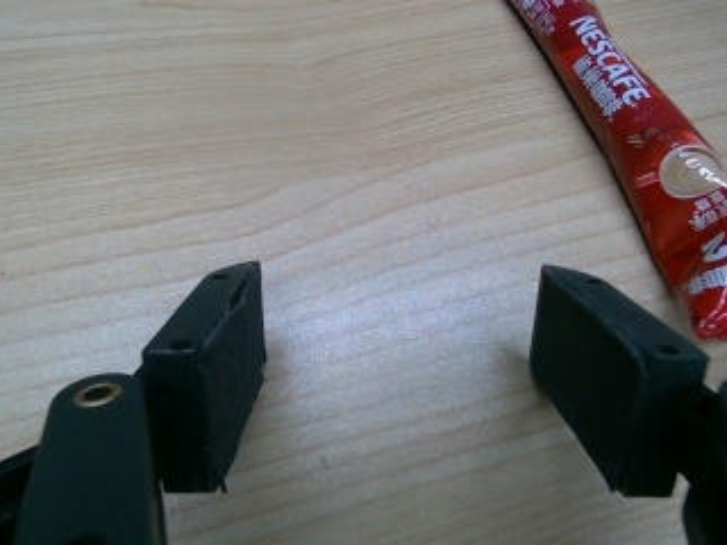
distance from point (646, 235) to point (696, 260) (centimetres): 1.7
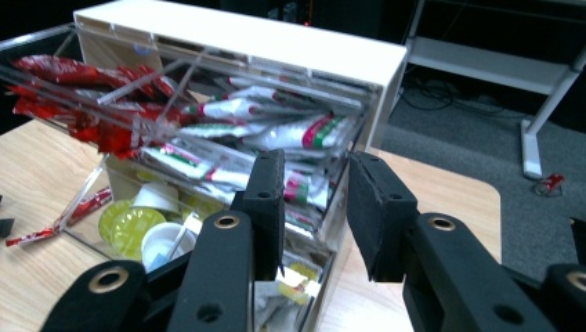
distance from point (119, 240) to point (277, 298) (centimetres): 16.8
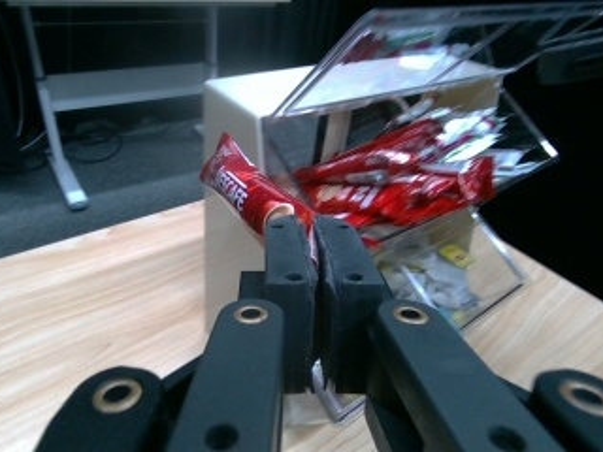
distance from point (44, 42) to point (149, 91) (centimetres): 45.3
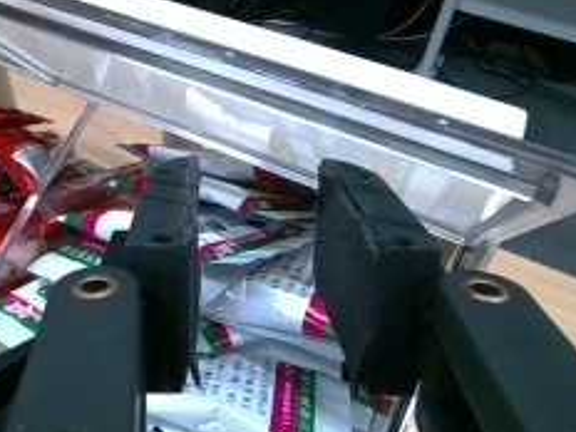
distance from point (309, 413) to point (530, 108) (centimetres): 184.9
